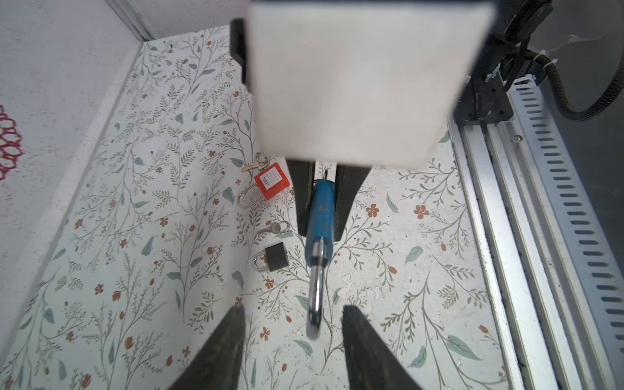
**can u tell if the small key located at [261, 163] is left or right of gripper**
Left

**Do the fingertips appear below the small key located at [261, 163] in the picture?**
Yes

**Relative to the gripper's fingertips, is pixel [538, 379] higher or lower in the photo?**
Lower

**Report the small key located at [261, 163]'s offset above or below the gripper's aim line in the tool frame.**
Down: 1.6 in

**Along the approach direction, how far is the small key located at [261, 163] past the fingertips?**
Roughly 12.1 in

